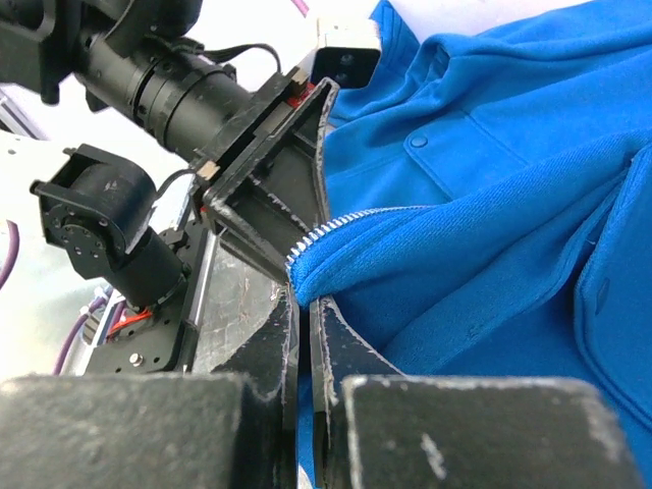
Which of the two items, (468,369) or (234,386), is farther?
(468,369)

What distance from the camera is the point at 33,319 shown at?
50.2 cm

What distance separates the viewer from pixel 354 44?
10.66 inches

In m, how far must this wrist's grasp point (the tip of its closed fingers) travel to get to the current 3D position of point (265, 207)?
0.095

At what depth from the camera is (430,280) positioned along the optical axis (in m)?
0.149

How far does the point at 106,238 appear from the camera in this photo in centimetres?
33.4

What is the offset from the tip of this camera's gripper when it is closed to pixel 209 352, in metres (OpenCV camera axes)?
(-0.090, 0.072, 0.211)

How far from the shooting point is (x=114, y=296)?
1.509 feet

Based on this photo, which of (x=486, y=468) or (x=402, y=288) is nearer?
(x=486, y=468)

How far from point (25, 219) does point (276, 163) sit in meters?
0.227

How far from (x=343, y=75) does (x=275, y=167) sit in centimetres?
9.7

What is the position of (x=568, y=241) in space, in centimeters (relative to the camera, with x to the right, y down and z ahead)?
(9.3, -0.1, 17.1)

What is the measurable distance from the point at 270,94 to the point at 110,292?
342 mm

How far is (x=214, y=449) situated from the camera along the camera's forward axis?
0.102ft

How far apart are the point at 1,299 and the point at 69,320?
7.27 inches

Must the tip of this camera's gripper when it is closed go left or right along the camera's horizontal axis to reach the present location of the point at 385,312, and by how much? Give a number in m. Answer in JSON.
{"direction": "right", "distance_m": 0.026}

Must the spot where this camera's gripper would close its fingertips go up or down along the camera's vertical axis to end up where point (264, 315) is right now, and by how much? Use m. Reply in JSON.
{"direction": "down", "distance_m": 0.042}

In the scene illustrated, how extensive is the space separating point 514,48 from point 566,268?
1.062ft

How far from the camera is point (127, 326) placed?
0.401m

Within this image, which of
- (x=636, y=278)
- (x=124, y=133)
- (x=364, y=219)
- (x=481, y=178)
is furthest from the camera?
(x=124, y=133)

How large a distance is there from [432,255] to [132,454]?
0.387 ft

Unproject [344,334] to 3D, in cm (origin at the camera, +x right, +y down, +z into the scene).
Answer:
(0.4, 2.1, 10.1)

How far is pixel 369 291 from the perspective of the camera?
0.453 feet

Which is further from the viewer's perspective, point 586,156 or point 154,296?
point 154,296

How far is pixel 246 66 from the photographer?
1.969 feet

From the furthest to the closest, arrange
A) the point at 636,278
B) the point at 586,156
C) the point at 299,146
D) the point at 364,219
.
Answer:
the point at 299,146
the point at 636,278
the point at 586,156
the point at 364,219

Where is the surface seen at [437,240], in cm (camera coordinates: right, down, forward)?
(3.4, -0.1, 13.6)
